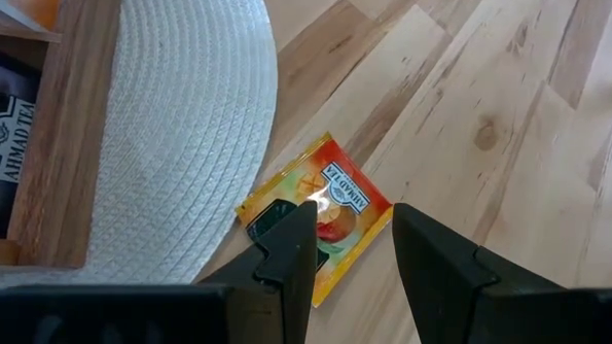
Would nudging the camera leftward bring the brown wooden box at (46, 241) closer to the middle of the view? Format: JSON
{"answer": "yes"}
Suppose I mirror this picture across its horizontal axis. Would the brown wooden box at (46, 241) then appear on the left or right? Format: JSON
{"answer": "left"}
